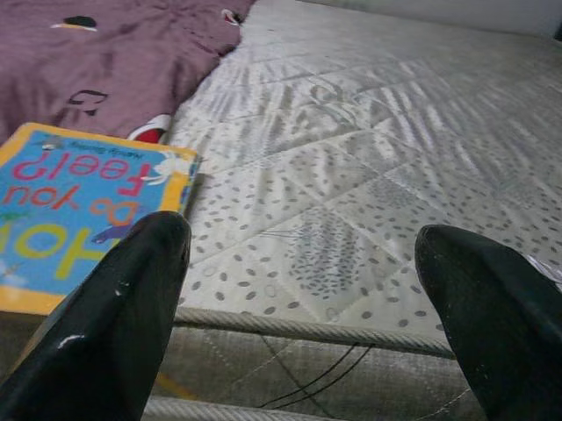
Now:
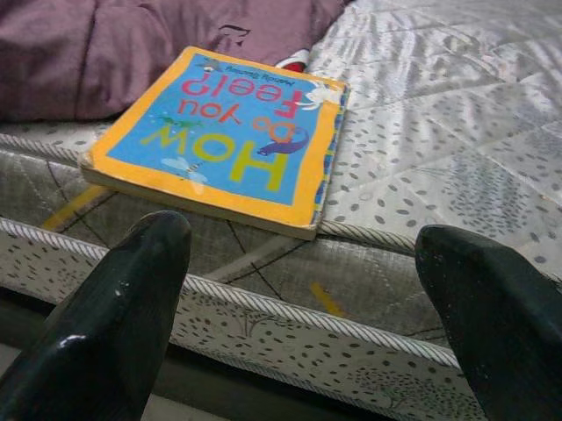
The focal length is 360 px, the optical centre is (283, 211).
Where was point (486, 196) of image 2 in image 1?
[325, 254]
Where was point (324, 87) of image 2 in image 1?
[175, 157]
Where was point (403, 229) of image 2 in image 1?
[241, 303]
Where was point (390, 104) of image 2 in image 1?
[249, 164]
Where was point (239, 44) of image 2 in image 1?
[92, 113]
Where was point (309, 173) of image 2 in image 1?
hidden
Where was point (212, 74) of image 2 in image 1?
[51, 153]
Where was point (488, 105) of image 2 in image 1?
[340, 156]
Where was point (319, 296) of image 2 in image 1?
[164, 383]
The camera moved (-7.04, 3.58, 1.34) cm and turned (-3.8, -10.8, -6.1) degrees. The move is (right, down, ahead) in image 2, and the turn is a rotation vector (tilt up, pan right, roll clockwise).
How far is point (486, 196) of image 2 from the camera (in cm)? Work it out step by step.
In image 1: (325, 254)
Lens distortion: small
Corrected for the turn = (325, 254) rotated by (3.8, 10.8, 6.1) degrees = (392, 239)
Parallax in x = 392 - 486 = -94 px
Pixels from centre = 392 - 283 = 109 px
Depth = (focal length × move right - pixels from centre × move ahead) / parallax = (360 × (-7.04) - 109 × 1.34) / (-94) = (-2534.4 - 146.06) / (-94) = -2680.46 / (-94) = 28.5 cm
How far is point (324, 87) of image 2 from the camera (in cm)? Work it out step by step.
In image 1: (175, 157)
Lens distortion: small
Corrected for the turn = (175, 157) rotated by (3.8, 10.8, 6.1) degrees = (252, 127)
Parallax in x = 252 - 324 = -72 px
Pixels from centre = 252 - 283 = -31 px
Depth = (focal length × move right - pixels from centre × move ahead) / parallax = (360 × (-7.04) - (-31) × 1.34) / (-72) = (-2534.4 - (-41.54)) / (-72) = -2492.86 / (-72) = 34.6 cm
